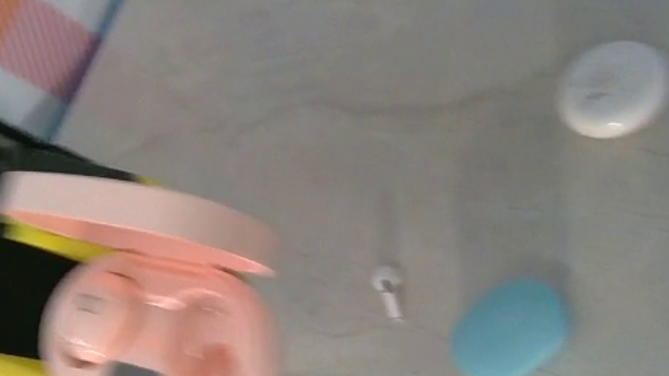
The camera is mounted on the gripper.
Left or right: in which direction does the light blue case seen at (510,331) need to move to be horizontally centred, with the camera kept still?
left

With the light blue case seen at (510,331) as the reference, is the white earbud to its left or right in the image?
left

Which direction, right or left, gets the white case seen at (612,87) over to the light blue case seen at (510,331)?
left

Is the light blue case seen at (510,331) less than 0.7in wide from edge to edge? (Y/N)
N.

